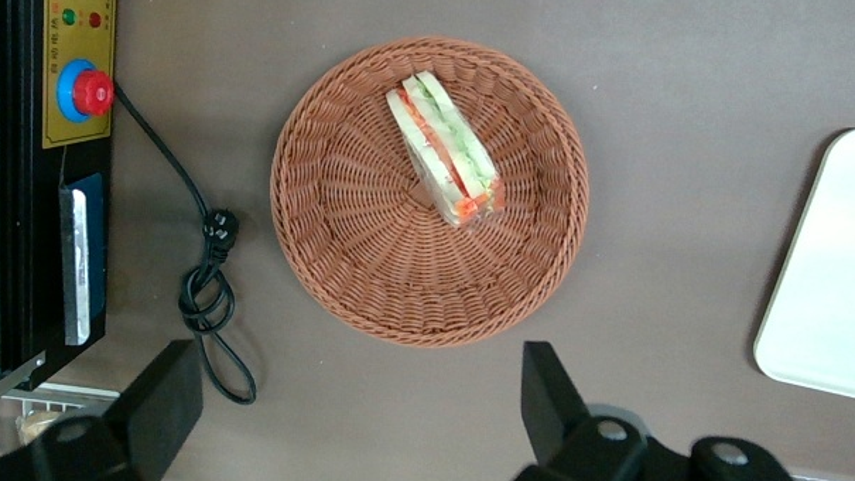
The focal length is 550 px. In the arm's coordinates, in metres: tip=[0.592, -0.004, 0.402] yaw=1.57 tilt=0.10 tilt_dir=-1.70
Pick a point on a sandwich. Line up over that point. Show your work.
Sandwich: pixel (444, 147)
Spot straight below the gripper: (425, 179)
Gap right in the picture ≈ 0.017 m
Gap up in the picture ≈ 0.028 m
Picture right, in the arm's axes = (cos(yaw), sin(yaw)) = (cos(1.57), sin(1.57)) = (0.001, 1.000)
Picture up, in the arm's axes = (-sin(yaw), cos(yaw)) = (-1.000, 0.001)
Move = gap right · picture right + gap up · picture up = 0.017 · (0.001, 1.000) + 0.028 · (-1.000, 0.001) = (-0.028, 0.017) m
Target = tip + move = (0.592, -0.004) + (-0.028, 0.017) = (0.564, 0.013) m
Distance to move = √((-0.028)² + 0.017²) = 0.033 m
Already lined up (within 0.02 m)? 0.033 ≥ 0.02, so no
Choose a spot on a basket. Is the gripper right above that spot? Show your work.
Basket: pixel (348, 253)
Spot straight below the gripper: (425, 179)
Gap right in the picture ≈ -0.084 m
Gap up in the picture ≈ -0.092 m
Picture right, in the arm's axes = (cos(yaw), sin(yaw)) = (cos(1.57), sin(1.57)) = (0.001, 1.000)
Picture up, in the arm's axes = (-sin(yaw), cos(yaw)) = (-1.000, 0.001)
Move = gap right · picture right + gap up · picture up = -0.084 · (0.001, 1.000) + (-0.092) · (-1.000, 0.001) = (0.092, -0.084) m
Target = tip + move = (0.592, -0.004) + (0.092, -0.084) = (0.684, -0.088) m
Distance to move = √(0.092² + (-0.084)²) = 0.125 m
Lined up (within 0.02 m)? 0.125 ≥ 0.02, so no
